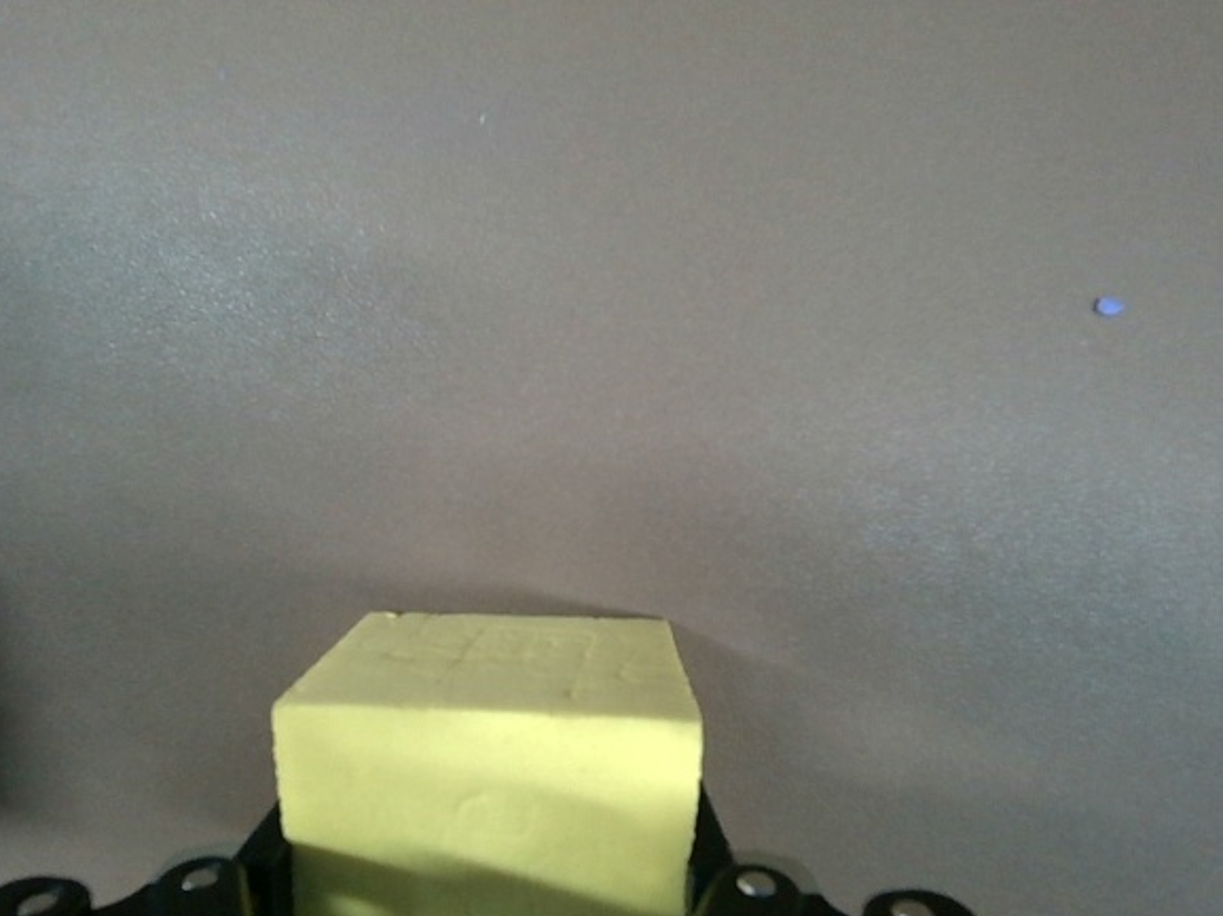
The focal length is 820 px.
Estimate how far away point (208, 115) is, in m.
0.168
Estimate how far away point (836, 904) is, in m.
0.179
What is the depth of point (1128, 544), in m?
0.167
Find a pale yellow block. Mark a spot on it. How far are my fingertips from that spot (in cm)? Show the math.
Where the fingertips would meet: at (501, 826), depth ≈ 16.4 cm
Pale yellow block: at (491, 773), depth ≈ 12.2 cm
Ahead = object depth - fingertip depth = 12.2 - 16.4 = -4.2 cm
Right of the fingertips ≈ 0.1 cm
Down from the fingertips ≈ -2.4 cm
Distance = √(ahead² + right² + down²) = √((-4.2)² + 0.1² + (-2.4)²) = 4.8 cm
